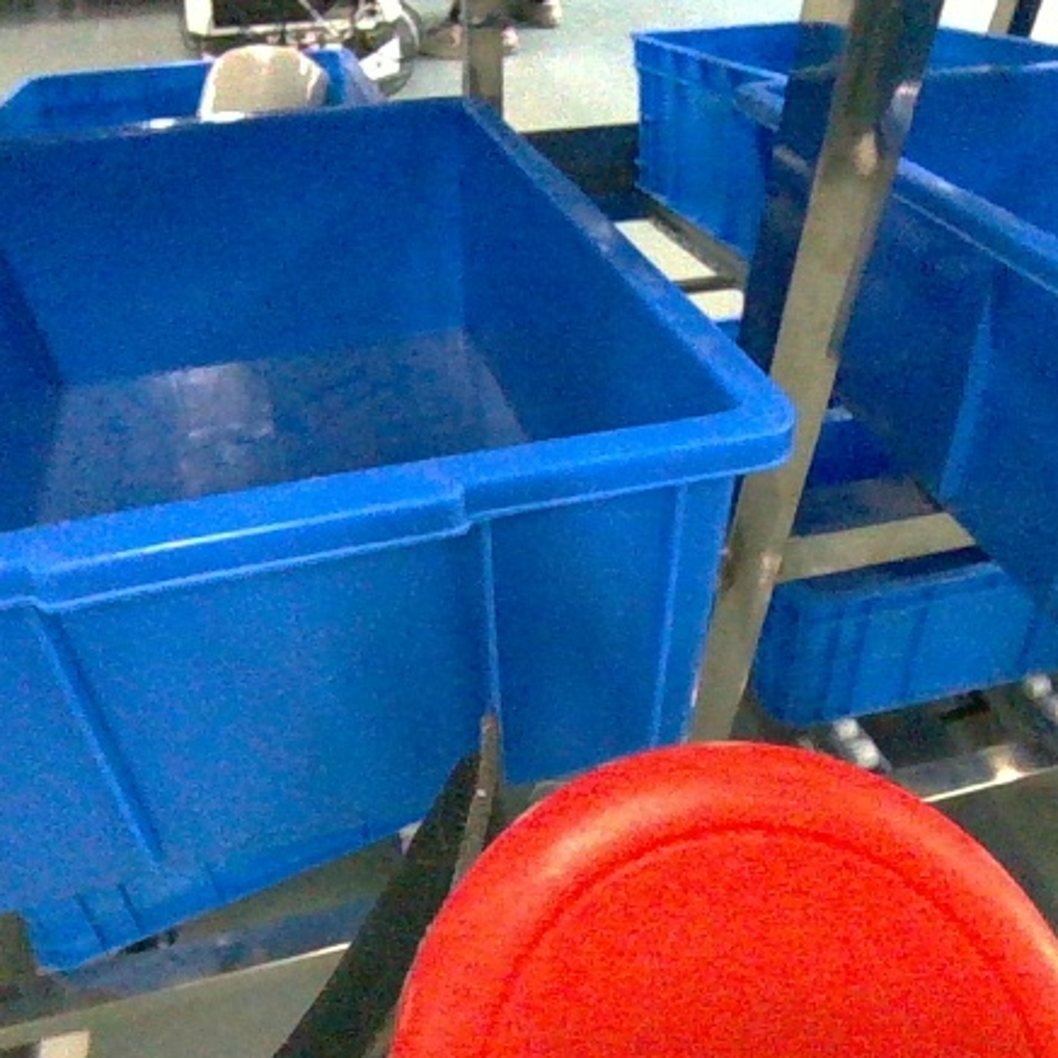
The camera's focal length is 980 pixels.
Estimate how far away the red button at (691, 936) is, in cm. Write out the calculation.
Actual size ~ 4.0 cm
Edges: (424, 936), (1054, 936)
Apparent size = 1054 - 424 = 630 px
Distance = focal length * actual size / apparent size = 980 * 4.0 / 630 = 6.2 cm
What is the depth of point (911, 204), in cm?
51.7
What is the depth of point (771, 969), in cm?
6.2
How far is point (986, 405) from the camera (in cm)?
50.5
